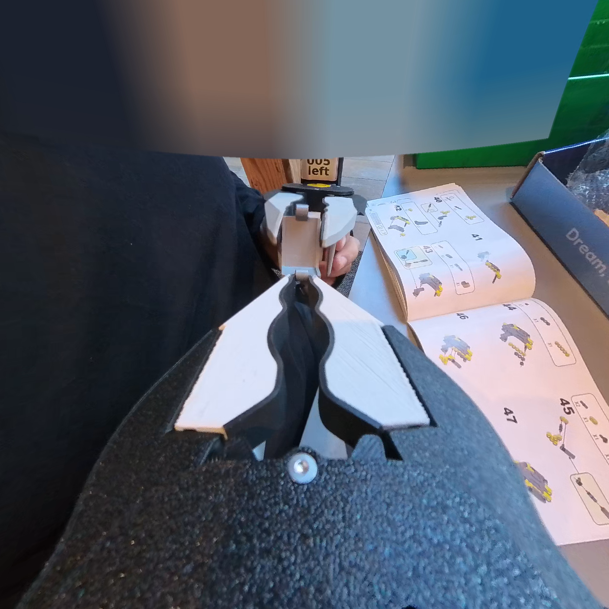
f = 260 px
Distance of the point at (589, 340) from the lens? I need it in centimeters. About 23.4 centimeters
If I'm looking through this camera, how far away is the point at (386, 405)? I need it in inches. About 2.7 inches
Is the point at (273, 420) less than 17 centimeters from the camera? Yes
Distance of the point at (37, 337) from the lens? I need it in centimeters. About 11.4 centimeters
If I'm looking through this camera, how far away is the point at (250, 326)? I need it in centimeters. About 9.6 centimeters
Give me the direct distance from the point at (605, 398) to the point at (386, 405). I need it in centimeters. About 27.1 centimeters
